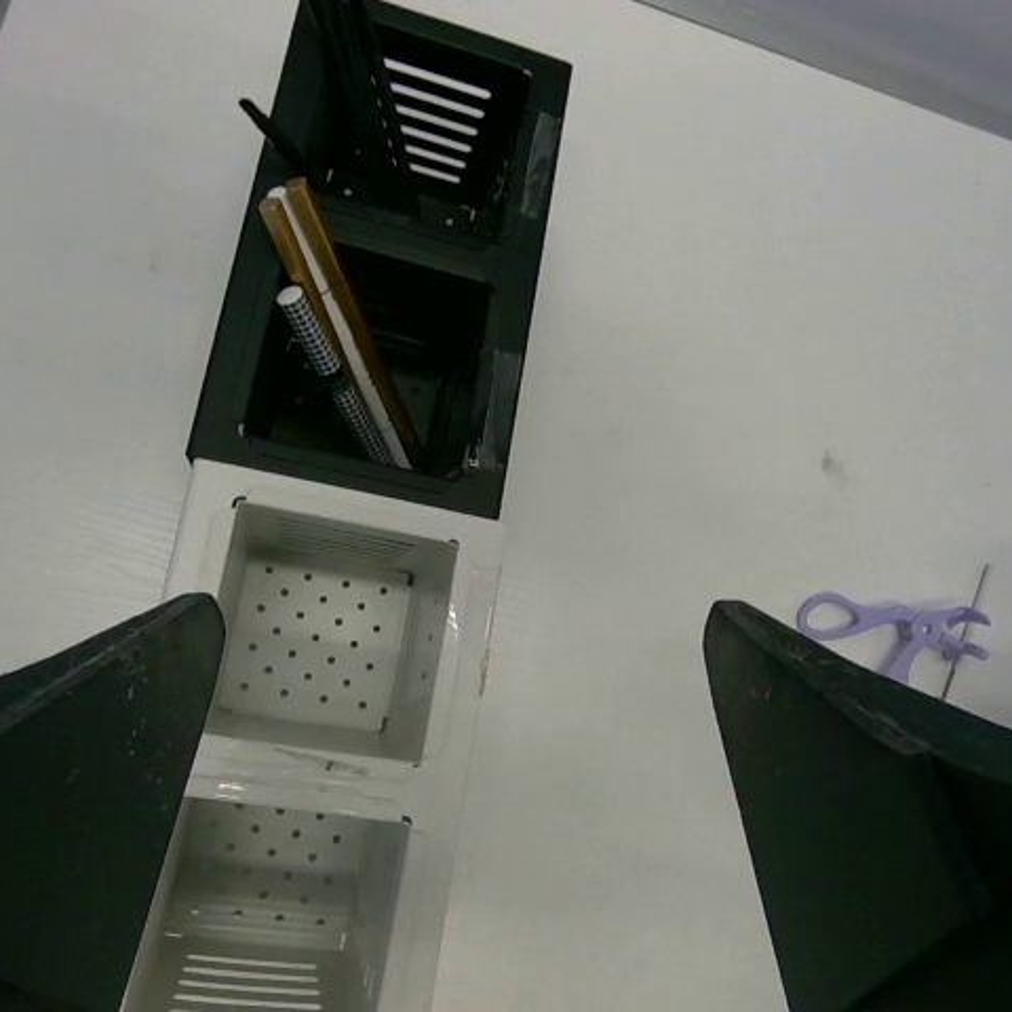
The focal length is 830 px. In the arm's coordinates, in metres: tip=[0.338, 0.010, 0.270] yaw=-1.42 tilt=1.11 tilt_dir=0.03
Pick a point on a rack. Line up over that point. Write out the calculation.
Rack: at (507, 395)
Spot straight below the gripper: (353, 661)
Gap right in the picture ≈ 0.040 m
Gap up in the picture ≈ 0.089 m
Picture right, in the arm's axes = (cos(yaw), sin(yaw)) = (cos(-1.42), sin(-1.42)) = (0.150, -0.989)
Picture up, in the arm's axes = (-sin(yaw), cos(yaw)) = (0.989, 0.150)
Move = gap right · picture right + gap up · picture up = 0.040 · (0.150, -0.989) + 0.089 · (0.989, 0.150) = (0.094, -0.026) m
Goal = tip + move = (0.338, 0.010) + (0.094, -0.026) = (0.432, -0.016) m
Length of the move = √(0.094² + (-0.026)²) = 0.098 m
Lined up before the move (within 0.02 m)? 0.098 ≥ 0.02, so no
